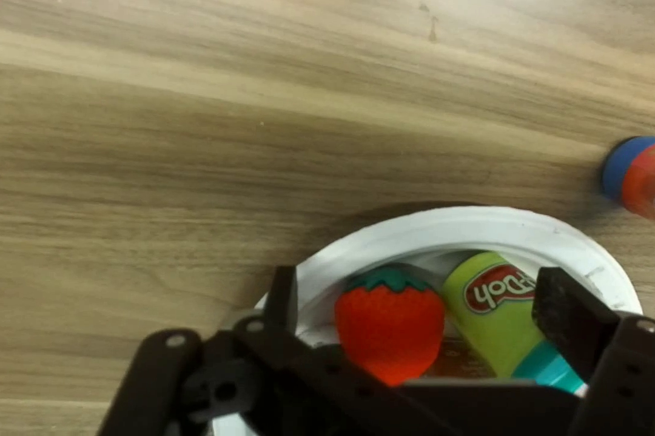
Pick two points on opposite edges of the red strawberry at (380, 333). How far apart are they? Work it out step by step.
Real span: about 4.2 cm
Edges: (337, 336), (443, 331)
Span in pixels = sqrt((443 - 337)^2 + (336 - 331)^2) = 106 px
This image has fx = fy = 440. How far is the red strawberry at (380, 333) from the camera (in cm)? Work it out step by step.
Depth = focal length * real span / span in pixels = 440 * 4.2 / 106 = 17.4 cm
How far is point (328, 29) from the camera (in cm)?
16.4
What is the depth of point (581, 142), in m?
0.196
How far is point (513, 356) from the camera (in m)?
0.157
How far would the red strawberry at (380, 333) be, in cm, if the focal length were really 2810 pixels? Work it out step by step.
Depth = focal length * real span / span in pixels = 2810 * 4.2 / 106 = 111.3 cm
